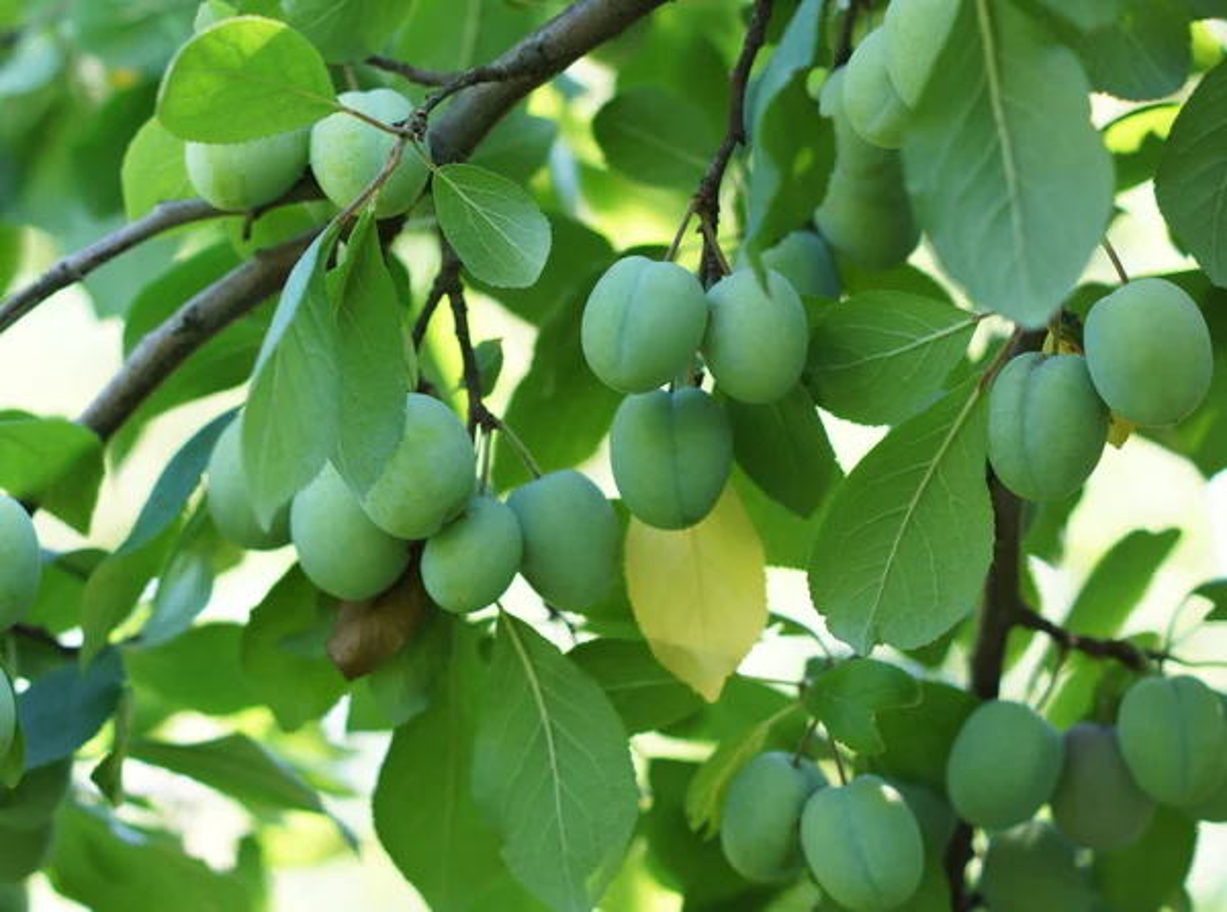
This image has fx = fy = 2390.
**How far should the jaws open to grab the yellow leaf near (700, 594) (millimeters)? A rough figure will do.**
Around 40 mm.

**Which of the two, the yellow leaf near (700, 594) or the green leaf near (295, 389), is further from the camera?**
The yellow leaf.

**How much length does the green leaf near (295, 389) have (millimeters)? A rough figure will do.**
Around 70 mm.

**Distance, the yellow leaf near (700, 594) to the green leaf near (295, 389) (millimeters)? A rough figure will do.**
Around 186 mm.

